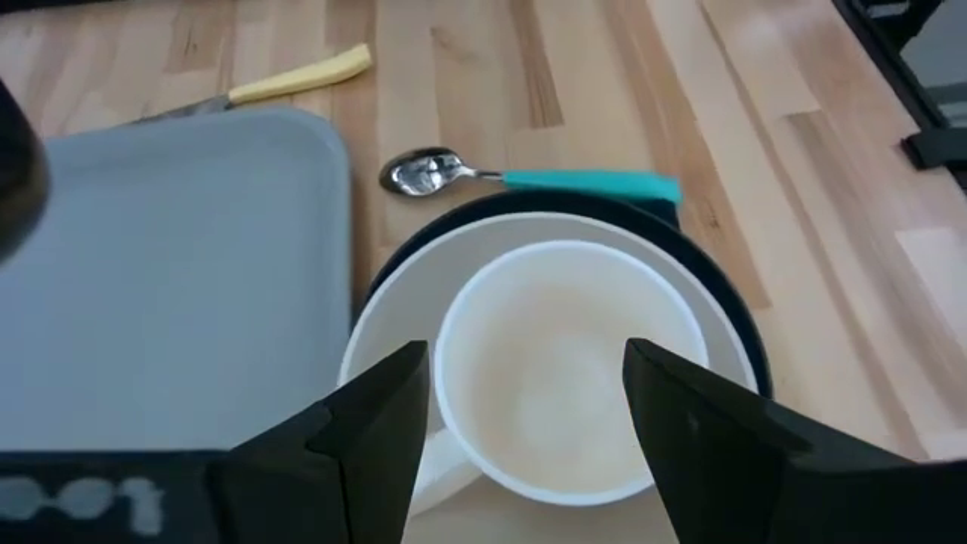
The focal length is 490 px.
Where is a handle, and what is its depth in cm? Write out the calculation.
Pixel: (337, 68)
Opposite edges: (232, 103), (371, 56)
Span in the image = √((371 - 232)² + (103 - 56)²) = 147 px
Actual span ≈ 10.9 cm
Depth = focal length × actual span / span in the image = 490 × 10.9 / 147 = 36.3 cm
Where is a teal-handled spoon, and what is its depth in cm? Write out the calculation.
Pixel: (425, 168)
Opposite edges: (383, 170), (674, 178)
Span in the image = √((674 - 383)² + (178 - 170)²) = 291 px
Actual span ≈ 18.9 cm
Depth = focal length × actual span / span in the image = 490 × 18.9 / 291 = 31.8 cm
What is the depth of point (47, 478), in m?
0.035
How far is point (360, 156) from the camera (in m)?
0.339
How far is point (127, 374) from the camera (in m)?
0.273
